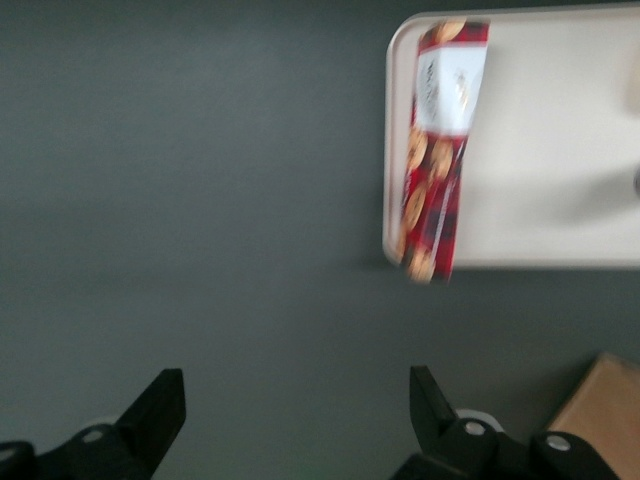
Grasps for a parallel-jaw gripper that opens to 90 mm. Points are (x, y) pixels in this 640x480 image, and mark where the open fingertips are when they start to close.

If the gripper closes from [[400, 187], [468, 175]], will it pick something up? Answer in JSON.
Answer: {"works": true}

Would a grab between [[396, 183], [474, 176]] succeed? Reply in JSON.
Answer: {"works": true}

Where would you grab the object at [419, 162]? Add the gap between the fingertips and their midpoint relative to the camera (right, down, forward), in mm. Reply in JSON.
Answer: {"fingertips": [[402, 147], [481, 145]], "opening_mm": 75, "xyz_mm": [115, -95, 373]}

